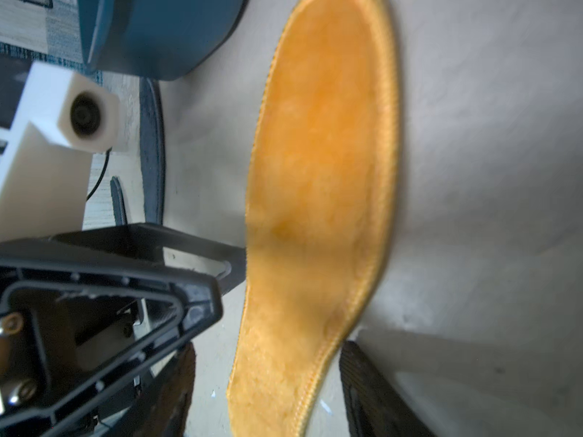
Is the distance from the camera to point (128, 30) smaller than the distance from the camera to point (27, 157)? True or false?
False.
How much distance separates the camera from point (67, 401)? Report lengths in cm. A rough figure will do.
8cm, roughly.
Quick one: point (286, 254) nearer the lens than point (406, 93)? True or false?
False.
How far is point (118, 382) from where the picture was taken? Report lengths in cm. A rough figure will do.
Its depth is about 9cm.
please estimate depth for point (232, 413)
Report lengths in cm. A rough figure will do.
Its depth is about 16cm.
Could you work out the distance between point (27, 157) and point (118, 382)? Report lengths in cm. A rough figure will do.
About 10cm, straight-line.
